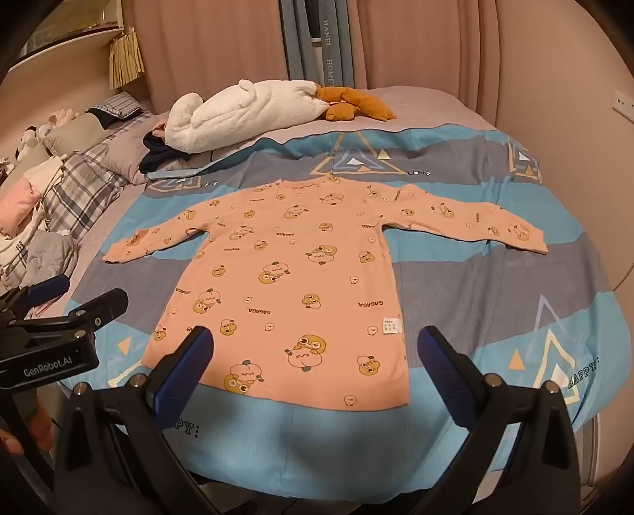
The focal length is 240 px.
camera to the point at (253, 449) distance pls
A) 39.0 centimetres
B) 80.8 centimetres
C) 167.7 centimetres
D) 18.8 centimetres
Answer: D)
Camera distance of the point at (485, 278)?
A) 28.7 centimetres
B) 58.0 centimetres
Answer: A)
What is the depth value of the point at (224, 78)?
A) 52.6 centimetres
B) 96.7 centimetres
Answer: B)
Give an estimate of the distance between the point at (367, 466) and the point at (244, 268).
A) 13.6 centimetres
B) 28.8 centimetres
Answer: B)
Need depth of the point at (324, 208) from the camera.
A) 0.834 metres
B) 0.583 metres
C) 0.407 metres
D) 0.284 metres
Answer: C)
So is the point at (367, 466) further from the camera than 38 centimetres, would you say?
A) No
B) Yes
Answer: A)
